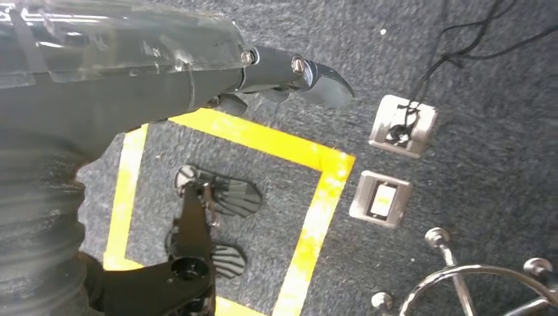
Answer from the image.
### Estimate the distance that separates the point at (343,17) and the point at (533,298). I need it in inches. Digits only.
29.8

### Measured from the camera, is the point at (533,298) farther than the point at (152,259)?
no

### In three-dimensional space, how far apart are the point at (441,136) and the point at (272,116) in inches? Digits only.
14.9

